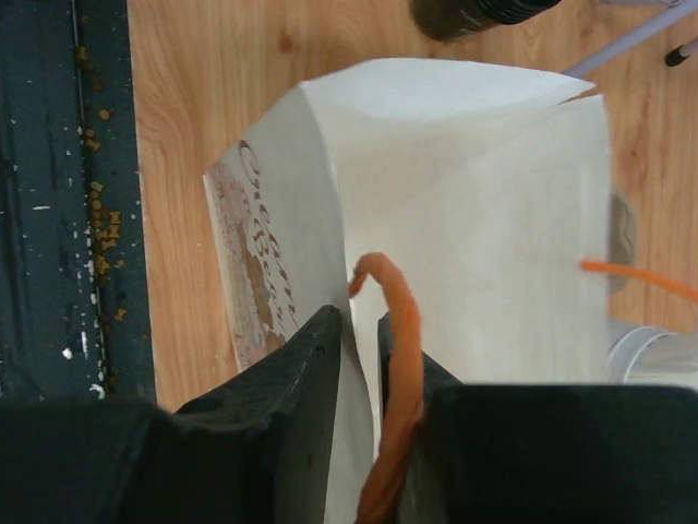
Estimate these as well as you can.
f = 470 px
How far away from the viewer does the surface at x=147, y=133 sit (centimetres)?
35 centimetres

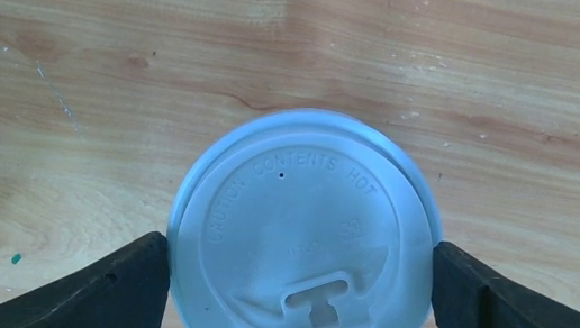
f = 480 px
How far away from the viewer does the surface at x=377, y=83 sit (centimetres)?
24 centimetres

